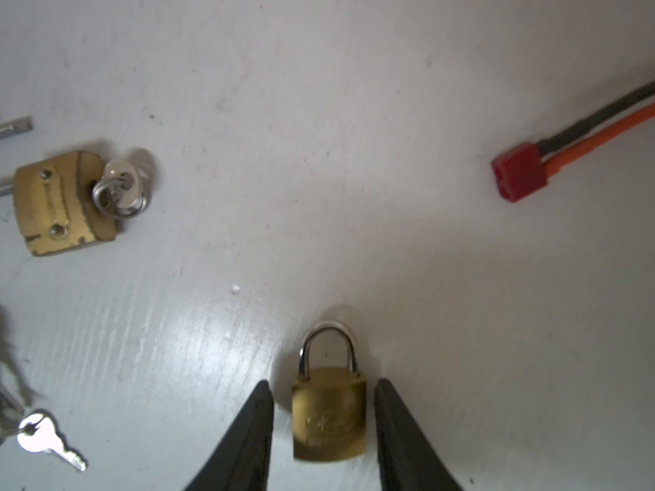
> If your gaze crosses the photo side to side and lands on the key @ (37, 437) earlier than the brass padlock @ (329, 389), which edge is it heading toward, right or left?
Right.
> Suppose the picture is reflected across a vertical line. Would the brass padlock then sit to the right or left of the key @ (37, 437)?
Left.
